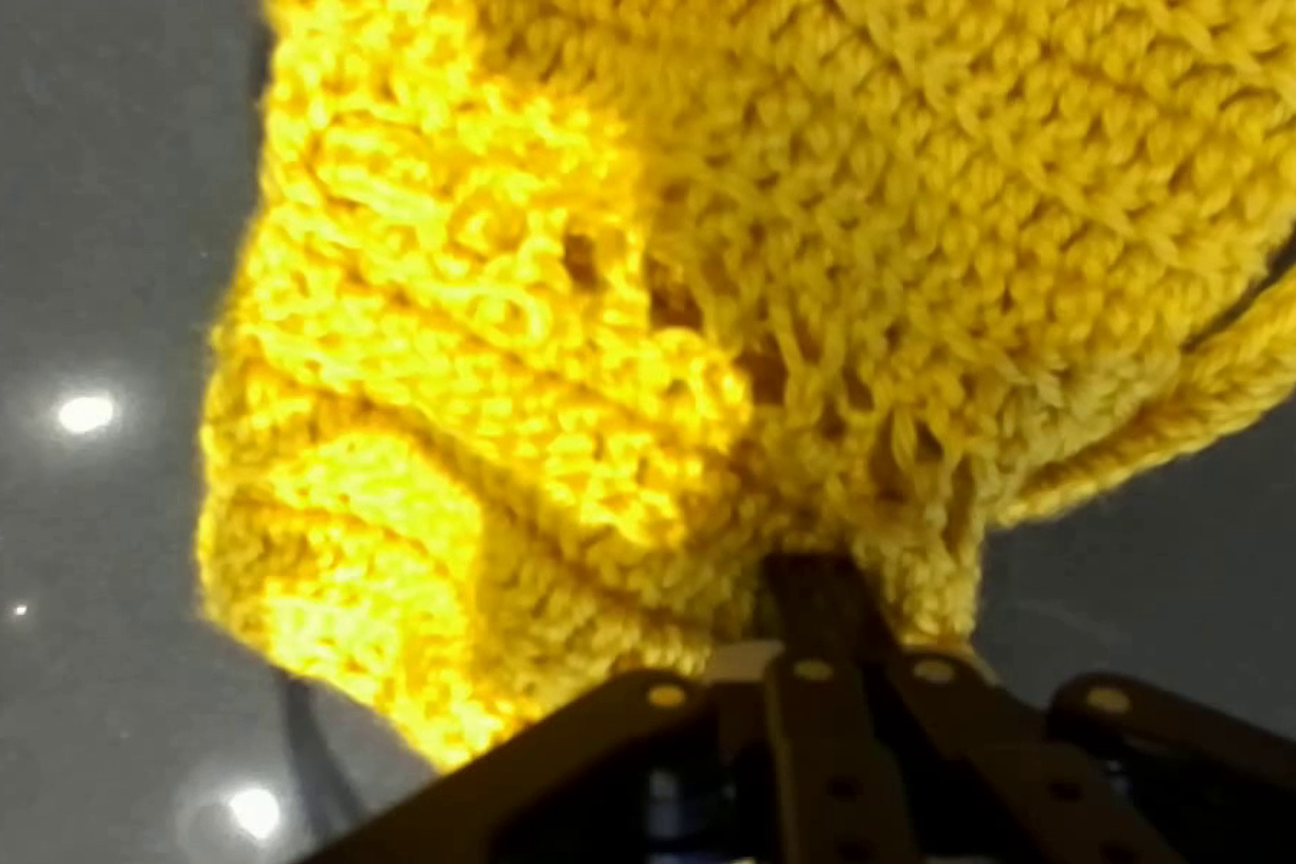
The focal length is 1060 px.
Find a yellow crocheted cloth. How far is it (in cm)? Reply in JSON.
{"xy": [732, 278], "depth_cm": 15.4}
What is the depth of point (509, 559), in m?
0.168
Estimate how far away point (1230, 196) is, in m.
0.141
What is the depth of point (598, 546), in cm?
16.1
